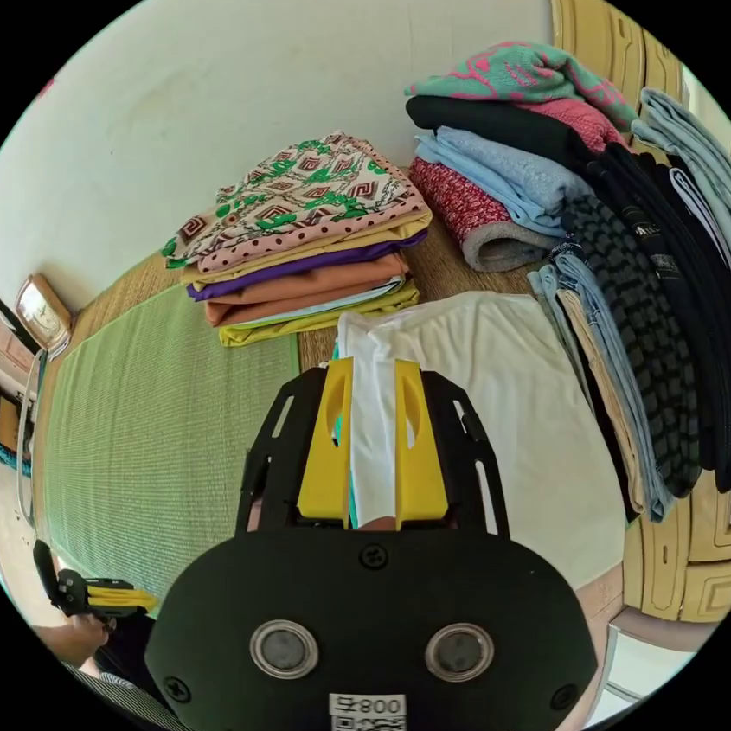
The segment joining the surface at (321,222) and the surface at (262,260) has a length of seventy-five millimetres.
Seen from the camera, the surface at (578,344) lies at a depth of two hundred fifty-five millimetres.
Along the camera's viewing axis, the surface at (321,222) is two hundred seventeen millimetres out.
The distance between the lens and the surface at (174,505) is two hundred fifty-three millimetres.
